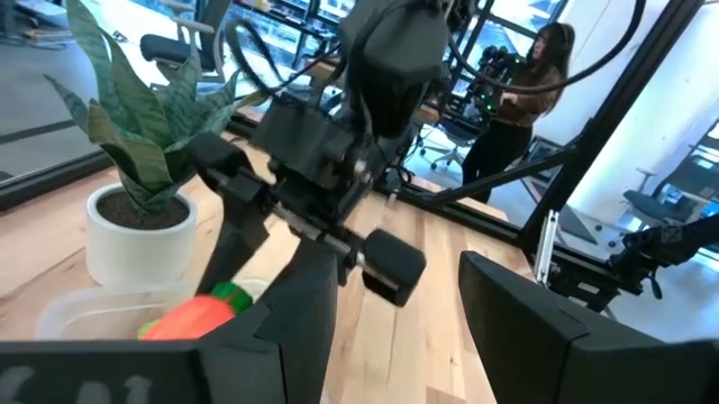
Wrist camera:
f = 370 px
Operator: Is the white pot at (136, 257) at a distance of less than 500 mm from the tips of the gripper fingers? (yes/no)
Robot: yes
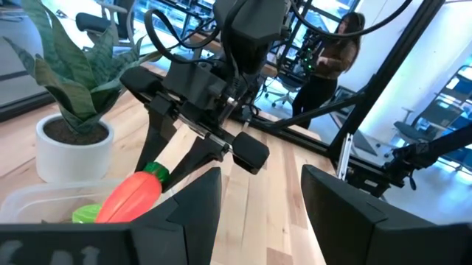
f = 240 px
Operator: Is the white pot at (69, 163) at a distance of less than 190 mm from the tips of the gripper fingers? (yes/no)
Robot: no
